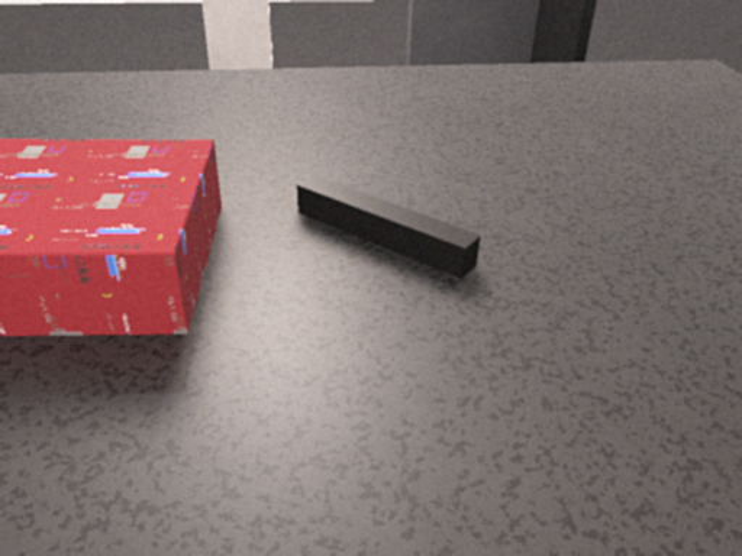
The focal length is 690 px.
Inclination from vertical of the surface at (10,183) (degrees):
90°
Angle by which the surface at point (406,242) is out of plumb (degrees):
0°
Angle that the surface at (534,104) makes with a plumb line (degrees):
90°
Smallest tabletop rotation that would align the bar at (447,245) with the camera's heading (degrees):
55°
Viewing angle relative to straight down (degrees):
55°
